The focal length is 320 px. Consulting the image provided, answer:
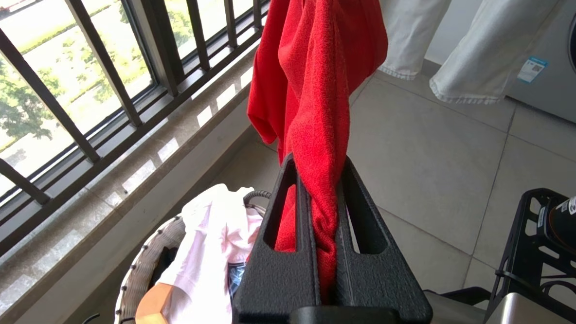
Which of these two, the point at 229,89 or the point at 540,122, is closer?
the point at 229,89

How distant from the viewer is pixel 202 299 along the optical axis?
576mm

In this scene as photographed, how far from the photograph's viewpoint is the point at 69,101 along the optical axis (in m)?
0.672

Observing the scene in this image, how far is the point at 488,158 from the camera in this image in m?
1.222

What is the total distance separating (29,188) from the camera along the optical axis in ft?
2.032

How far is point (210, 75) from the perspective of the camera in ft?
2.999

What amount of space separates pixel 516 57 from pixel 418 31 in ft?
0.702

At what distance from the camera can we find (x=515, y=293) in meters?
0.456

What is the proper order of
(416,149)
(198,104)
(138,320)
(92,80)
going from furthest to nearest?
1. (416,149)
2. (198,104)
3. (92,80)
4. (138,320)

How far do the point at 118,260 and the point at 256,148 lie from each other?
22.00 inches

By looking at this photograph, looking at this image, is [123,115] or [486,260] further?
[486,260]

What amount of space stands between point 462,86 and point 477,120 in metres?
0.714

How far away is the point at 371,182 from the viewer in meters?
1.136

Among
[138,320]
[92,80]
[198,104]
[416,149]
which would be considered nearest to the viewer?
[138,320]

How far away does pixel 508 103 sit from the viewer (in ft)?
4.618

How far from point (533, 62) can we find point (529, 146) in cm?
33.0

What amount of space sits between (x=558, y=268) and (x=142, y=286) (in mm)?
730

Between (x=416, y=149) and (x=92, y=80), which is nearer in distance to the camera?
(x=92, y=80)

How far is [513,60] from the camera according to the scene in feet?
2.256

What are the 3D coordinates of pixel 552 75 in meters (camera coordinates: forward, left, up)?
(1.241, -1.033, 0.339)

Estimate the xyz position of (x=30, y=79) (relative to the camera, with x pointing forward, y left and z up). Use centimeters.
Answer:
(53.6, 43.6, 14.0)

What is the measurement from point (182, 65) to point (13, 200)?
0.492m

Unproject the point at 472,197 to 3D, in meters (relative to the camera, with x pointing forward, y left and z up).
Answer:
(1.116, -0.655, -0.126)
